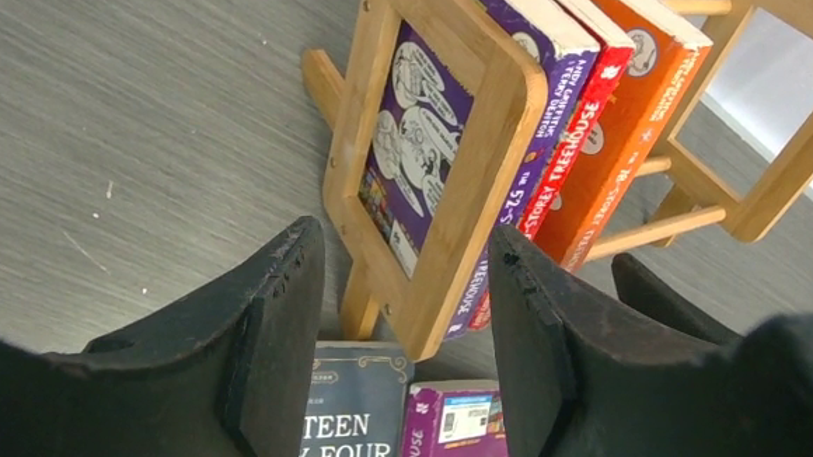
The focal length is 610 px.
Question: Give me the fingertip distance to the large grey-covered book at pixel (362, 374).
Answer: ~11.1 inches

